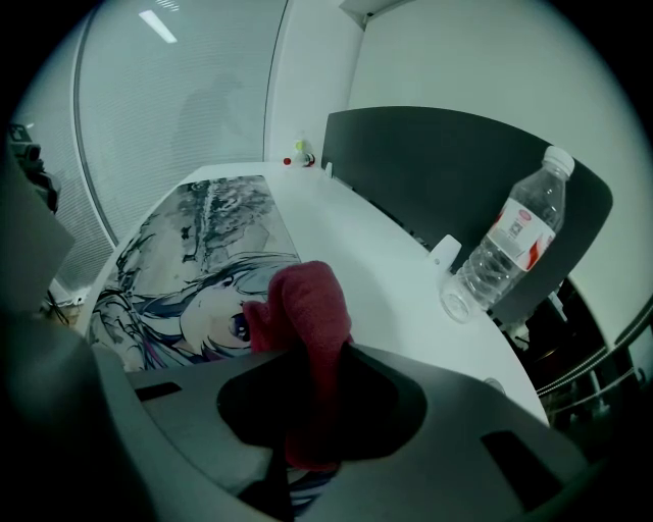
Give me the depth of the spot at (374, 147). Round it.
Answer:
The distance between the lens and the spot at (374, 147) is 33 centimetres.
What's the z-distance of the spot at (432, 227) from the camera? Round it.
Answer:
The estimated depth of the spot at (432, 227) from the camera is 25 centimetres.
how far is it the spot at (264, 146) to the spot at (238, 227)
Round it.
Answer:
Measured in 3D, the distance from the spot at (264, 146) to the spot at (238, 227) is 77 centimetres.
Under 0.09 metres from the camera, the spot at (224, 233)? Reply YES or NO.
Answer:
NO
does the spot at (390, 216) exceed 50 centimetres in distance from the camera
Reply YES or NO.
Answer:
NO
